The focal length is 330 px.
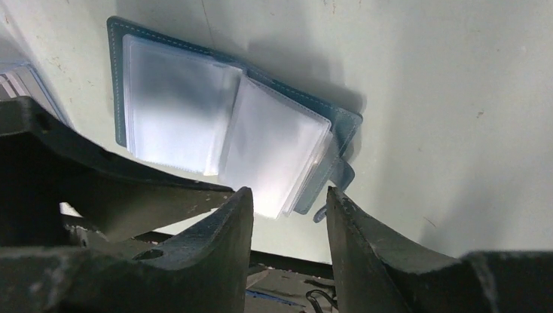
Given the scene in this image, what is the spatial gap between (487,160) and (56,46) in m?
0.29

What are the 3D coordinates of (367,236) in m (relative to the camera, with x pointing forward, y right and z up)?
(0.087, 0.025, -0.022)

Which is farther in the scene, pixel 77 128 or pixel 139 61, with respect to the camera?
pixel 77 128

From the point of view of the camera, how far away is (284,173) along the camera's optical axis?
221 mm

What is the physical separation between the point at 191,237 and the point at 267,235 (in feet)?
0.72

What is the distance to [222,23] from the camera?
0.18 m

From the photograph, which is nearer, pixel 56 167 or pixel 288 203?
pixel 56 167

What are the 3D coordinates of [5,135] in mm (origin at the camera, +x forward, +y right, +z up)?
(116, -95, 7)

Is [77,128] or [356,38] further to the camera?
[77,128]

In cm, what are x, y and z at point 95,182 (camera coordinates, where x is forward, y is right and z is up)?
(14.7, -8.1, -1.1)

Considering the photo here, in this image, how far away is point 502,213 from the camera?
211 millimetres

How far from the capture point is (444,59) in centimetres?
16.1

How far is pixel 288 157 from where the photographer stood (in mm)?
210

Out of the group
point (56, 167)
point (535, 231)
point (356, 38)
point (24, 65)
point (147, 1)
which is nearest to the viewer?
point (56, 167)

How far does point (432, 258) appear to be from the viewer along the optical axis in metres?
0.07

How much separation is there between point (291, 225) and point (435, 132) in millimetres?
144

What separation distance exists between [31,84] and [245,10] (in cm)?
19.0

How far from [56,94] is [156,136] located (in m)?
0.10

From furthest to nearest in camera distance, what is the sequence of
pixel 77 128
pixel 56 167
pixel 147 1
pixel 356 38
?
pixel 77 128
pixel 147 1
pixel 356 38
pixel 56 167

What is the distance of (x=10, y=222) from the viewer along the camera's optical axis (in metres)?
0.11

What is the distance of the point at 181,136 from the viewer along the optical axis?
0.23 metres

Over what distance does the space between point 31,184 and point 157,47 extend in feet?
0.32

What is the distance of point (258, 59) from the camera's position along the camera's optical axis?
192mm
